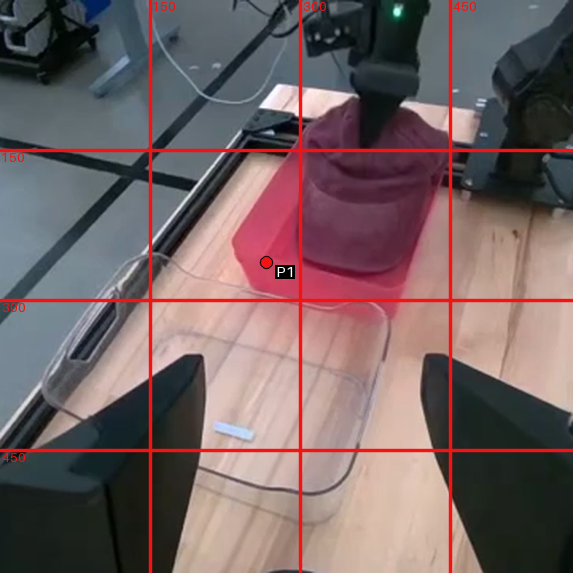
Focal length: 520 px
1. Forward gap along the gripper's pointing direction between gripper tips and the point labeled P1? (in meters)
It's 0.421 meters.
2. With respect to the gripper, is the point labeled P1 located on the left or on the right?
Easy: left.
